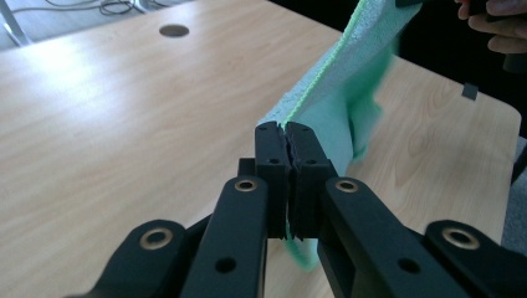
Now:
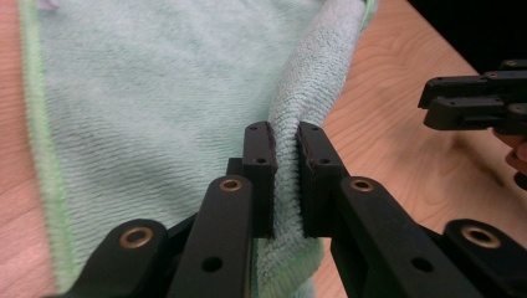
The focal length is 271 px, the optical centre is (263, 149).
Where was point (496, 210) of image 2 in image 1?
[457, 199]
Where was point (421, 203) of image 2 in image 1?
hidden
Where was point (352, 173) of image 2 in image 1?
hidden
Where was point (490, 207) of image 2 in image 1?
[450, 199]
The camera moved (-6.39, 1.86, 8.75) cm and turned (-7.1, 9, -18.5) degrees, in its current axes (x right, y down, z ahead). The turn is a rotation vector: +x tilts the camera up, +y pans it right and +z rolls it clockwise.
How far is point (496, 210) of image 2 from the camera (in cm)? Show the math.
Match in image 1: (457, 199)
Lens distortion: small
With the camera's turn undone = (457, 199) rotated by (7.1, -9, 18.5) degrees = (378, 209)
Disparity in x = 378 - 496 = -118 px
Pixels from centre = 378 - 263 = 115 px
Depth = (focal length * move right - pixels from centre * move ahead) / disparity = (271 * (-6.39) - 115 * 8.75) / (-118) = (-1731.69 - 1006.25) / (-118) = -2737.94 / (-118) = 23.2 cm
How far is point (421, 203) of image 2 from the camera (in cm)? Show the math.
Match in image 1: hidden, so can't triangulate
Depth by eye: about 19.3 cm
